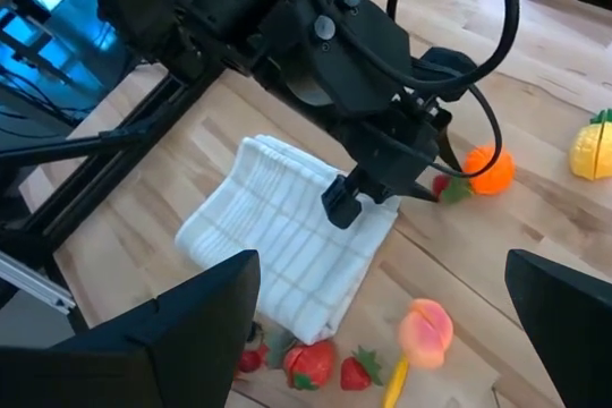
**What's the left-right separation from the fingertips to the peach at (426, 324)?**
right: 0.050 meters

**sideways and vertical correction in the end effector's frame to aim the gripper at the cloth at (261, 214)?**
left: 0.130 meters, down: 0.117 meters

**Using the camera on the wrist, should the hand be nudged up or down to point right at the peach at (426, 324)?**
down

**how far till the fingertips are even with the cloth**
about 0.320 meters

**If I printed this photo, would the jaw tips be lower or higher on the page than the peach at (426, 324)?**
higher

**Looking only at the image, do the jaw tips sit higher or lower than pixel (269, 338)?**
higher

